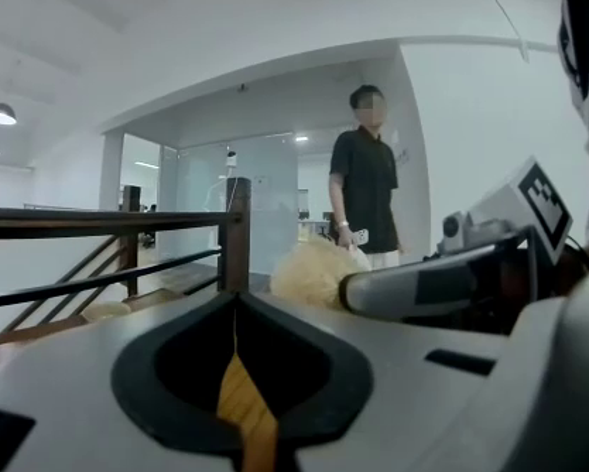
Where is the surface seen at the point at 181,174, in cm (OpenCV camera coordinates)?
(-230.2, -122.8, 382.8)

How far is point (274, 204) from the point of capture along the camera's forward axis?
3.535m

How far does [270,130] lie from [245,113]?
1.731 feet

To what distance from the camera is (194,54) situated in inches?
54.55

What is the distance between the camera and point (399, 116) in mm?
1626

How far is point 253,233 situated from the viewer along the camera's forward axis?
12.043 feet

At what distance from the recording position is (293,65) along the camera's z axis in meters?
1.370

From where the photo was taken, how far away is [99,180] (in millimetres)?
2181

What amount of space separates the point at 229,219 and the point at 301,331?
141.7 centimetres

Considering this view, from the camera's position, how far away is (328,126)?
3.050 metres

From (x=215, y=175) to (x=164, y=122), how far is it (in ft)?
4.660

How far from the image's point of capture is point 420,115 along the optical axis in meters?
1.202

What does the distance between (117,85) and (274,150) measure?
2.619m

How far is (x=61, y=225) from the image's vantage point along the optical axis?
14.30 inches

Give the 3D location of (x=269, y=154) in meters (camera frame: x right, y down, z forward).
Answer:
(-0.391, -1.366, 3.426)

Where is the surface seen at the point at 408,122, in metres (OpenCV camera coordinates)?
(0.888, -0.776, 1.421)

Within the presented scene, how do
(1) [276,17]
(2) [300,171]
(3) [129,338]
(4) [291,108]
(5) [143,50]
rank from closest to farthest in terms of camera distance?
(3) [129,338], (1) [276,17], (5) [143,50], (4) [291,108], (2) [300,171]

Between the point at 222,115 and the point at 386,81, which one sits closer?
the point at 386,81

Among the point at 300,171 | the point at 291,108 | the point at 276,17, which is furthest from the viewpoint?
the point at 300,171

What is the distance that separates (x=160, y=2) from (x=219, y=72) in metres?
1.819

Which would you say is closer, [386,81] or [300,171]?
[386,81]

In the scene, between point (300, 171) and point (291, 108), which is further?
point (300, 171)

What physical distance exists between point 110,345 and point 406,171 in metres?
2.013
